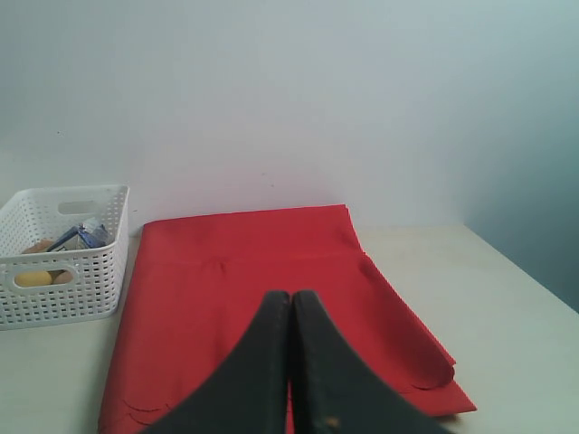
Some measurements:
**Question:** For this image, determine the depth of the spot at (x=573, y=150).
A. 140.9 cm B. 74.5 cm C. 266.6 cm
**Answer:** B.

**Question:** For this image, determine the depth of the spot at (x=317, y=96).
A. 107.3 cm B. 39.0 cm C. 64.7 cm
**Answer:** C.

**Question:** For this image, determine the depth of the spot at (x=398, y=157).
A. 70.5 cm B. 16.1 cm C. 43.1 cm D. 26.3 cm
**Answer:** A.

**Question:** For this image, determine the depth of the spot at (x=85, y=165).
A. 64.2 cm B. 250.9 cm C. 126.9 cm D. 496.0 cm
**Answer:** A.

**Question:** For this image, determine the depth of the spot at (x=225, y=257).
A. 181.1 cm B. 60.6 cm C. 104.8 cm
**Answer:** B.

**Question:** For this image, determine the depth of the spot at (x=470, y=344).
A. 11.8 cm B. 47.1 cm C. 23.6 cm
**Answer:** B.

